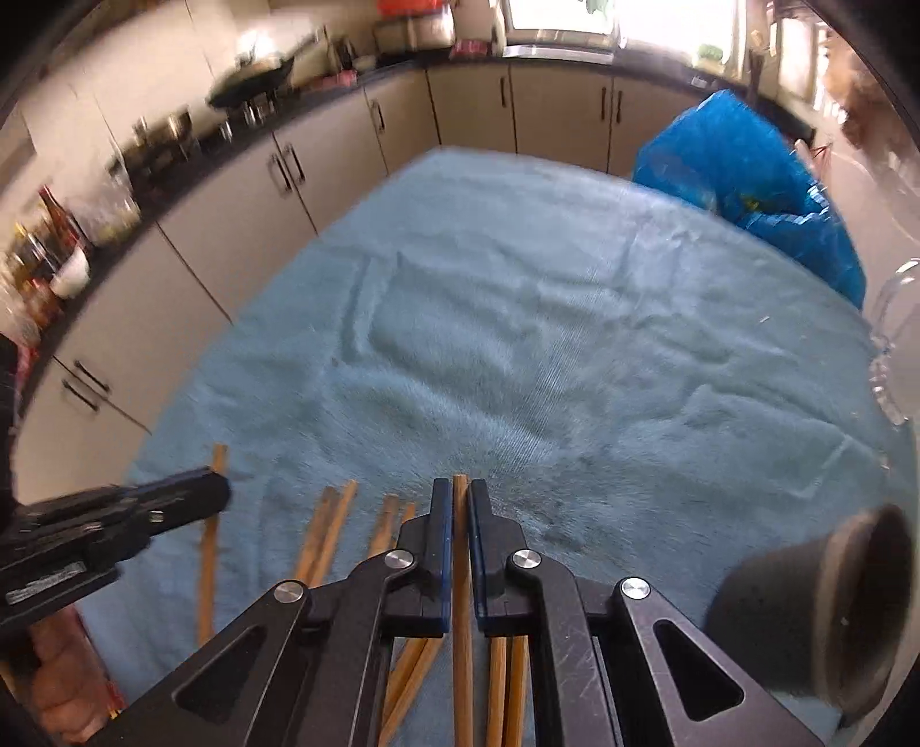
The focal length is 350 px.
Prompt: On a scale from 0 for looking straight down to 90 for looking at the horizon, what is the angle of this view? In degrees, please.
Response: around 34 deg

